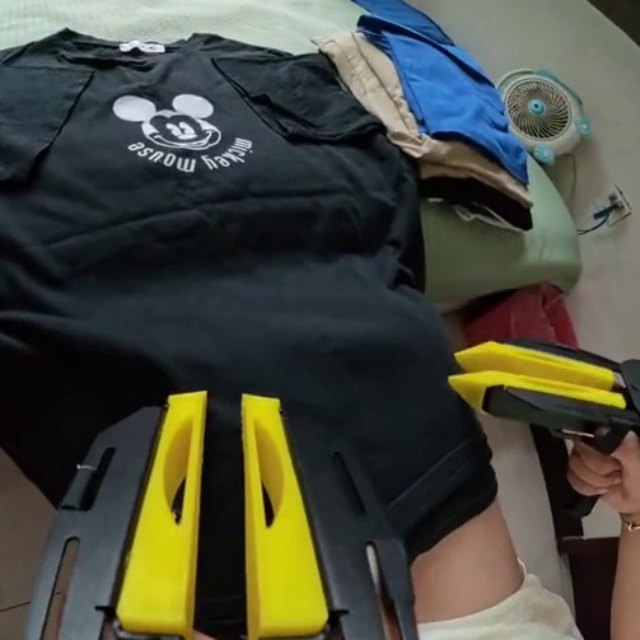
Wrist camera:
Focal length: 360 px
camera to the surface at (449, 215) distance pls
Answer: 64.7 cm.
depth from camera for the surface at (355, 202)
Answer: 52.2 cm.
Estimate the distance between the camera and the surface at (13, 328).
Answer: 24.0 cm.
What distance separates the surface at (219, 132) from the camera?
Answer: 47.5 cm.
Estimate how far from the lens the surface at (363, 190) is.
Answer: 54.0 cm.
The surface at (505, 462) closer than 80 cm to the lens? Reply YES or NO.
Answer: NO.
